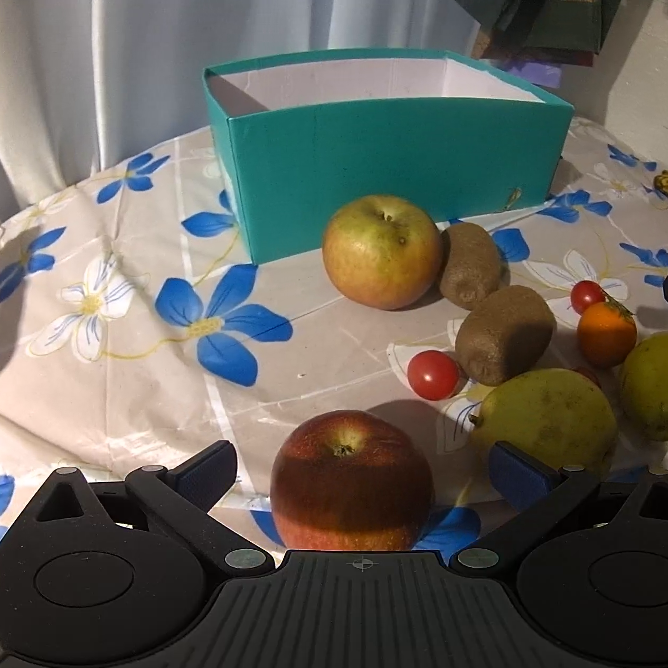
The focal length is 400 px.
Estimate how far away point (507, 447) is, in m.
0.125
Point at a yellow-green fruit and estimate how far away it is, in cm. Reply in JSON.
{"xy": [555, 415], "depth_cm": 14.0}
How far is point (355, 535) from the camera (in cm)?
11.4
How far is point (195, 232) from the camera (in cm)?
29.3
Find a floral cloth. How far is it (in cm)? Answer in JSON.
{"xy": [115, 335], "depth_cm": 22.5}
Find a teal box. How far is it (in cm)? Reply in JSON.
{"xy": [311, 132], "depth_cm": 20.6}
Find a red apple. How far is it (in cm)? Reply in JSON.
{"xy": [353, 485], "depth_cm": 12.3}
